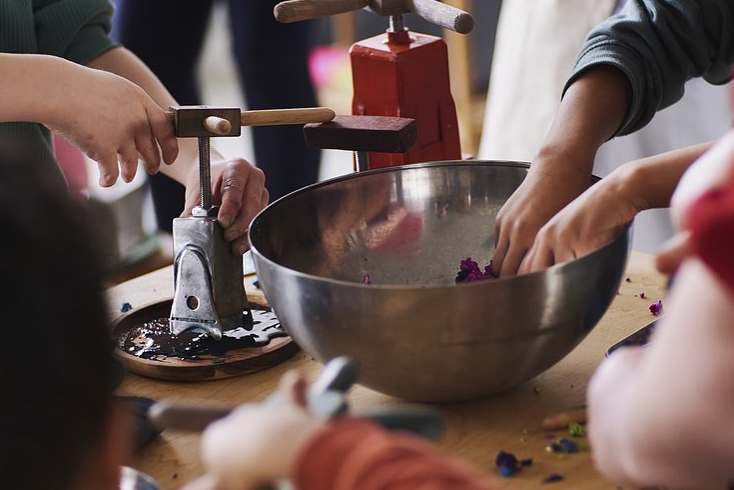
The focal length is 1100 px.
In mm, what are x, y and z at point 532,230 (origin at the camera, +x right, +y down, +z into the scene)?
(157, -14, 1044)

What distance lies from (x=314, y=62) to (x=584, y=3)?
72.1 inches

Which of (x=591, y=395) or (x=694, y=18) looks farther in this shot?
(x=694, y=18)

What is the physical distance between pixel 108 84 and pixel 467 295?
0.47 meters

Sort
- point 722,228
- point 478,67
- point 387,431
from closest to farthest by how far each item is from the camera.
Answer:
point 722,228
point 387,431
point 478,67

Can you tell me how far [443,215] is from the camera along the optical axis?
1.17 meters

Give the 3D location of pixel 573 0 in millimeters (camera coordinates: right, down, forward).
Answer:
(418, -494, 2225)

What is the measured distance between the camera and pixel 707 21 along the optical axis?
129 centimetres

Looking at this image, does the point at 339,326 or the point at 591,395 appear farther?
the point at 339,326

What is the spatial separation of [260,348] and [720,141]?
55 cm

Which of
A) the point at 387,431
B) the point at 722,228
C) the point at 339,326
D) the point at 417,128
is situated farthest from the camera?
the point at 417,128

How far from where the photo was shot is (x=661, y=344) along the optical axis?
571 millimetres

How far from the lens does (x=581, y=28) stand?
2.24 m

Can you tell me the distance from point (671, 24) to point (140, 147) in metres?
0.62

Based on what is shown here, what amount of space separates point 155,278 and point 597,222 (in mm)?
625

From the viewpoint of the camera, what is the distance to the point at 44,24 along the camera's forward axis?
1458 millimetres

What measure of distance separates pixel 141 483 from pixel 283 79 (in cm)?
172

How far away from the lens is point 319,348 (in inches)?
36.4

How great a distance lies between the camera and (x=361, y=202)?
1158 mm

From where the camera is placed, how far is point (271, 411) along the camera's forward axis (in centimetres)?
62

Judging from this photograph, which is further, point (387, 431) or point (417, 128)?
point (417, 128)

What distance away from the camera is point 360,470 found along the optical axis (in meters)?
0.58

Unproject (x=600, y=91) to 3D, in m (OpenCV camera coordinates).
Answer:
(0.26, -0.17, 1.21)
